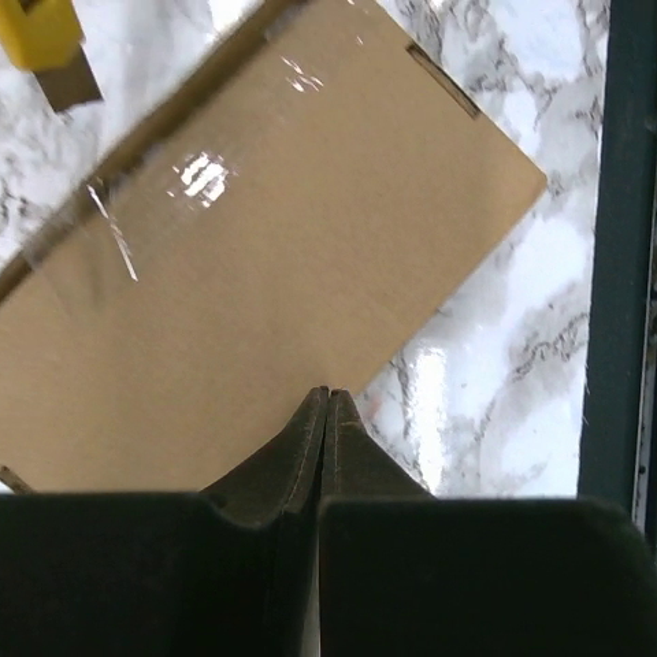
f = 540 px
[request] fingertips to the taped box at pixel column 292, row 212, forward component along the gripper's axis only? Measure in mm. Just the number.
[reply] 50
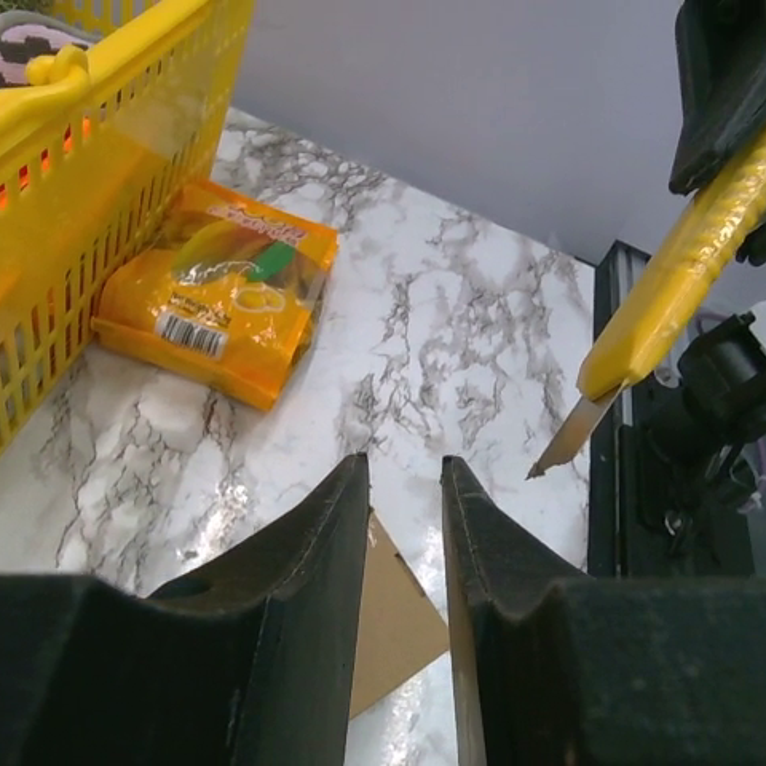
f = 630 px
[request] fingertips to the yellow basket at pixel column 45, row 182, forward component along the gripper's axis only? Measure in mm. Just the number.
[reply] 168
